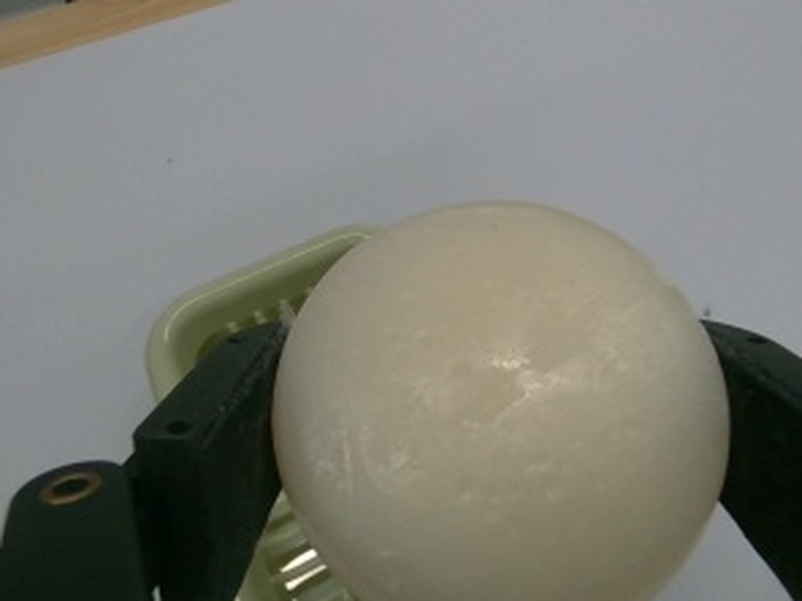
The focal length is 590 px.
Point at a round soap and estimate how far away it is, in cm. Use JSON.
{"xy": [502, 407], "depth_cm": 7.2}
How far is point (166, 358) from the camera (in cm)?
16.6
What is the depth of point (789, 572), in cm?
7.6
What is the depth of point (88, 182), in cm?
23.7
